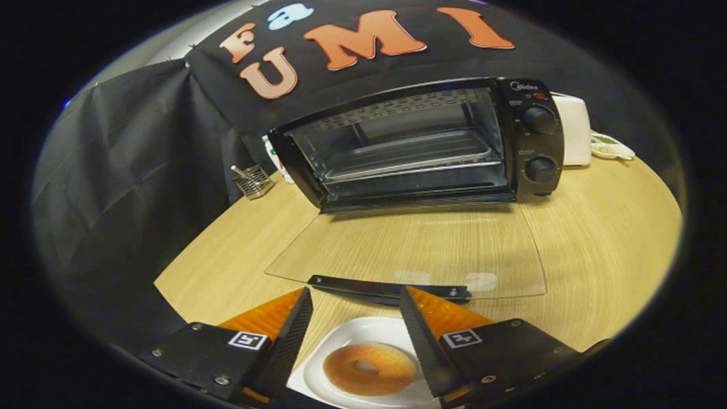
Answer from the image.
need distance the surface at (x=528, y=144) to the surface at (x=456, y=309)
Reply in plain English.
Straight-line distance, the surface at (x=528, y=144) to the surface at (x=456, y=309): 7.3 inches.
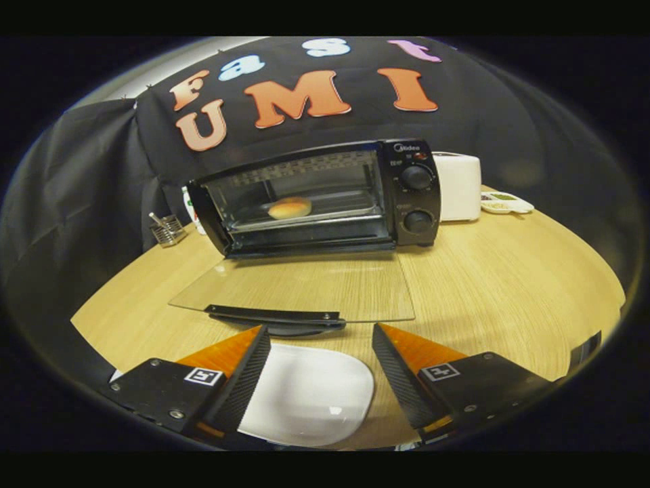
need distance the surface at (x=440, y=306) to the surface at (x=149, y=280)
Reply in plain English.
Straight-line distance, the surface at (x=440, y=306) to the surface at (x=149, y=280): 22.2 inches.
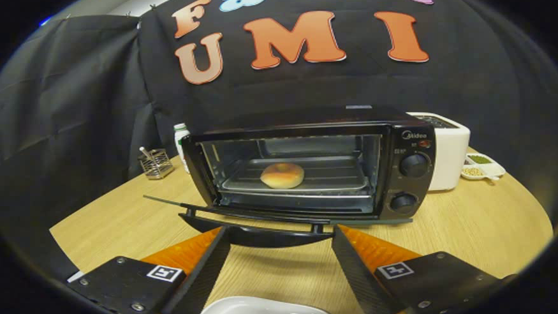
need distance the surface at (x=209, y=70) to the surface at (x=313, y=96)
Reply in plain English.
Straight-line distance, the surface at (x=209, y=70) to the surface at (x=313, y=96): 18.8 inches.
